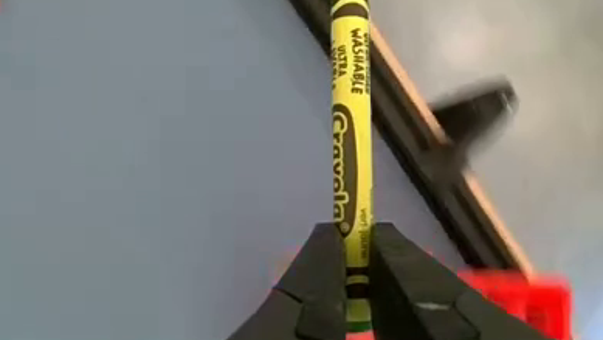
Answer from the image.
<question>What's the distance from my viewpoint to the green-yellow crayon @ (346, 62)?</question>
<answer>109mm</answer>
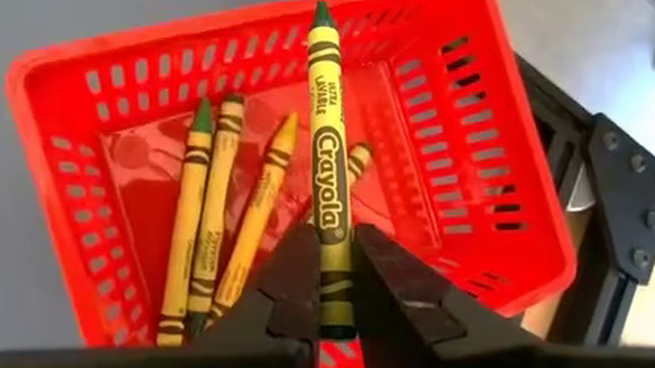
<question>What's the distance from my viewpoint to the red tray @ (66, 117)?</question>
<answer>140mm</answer>
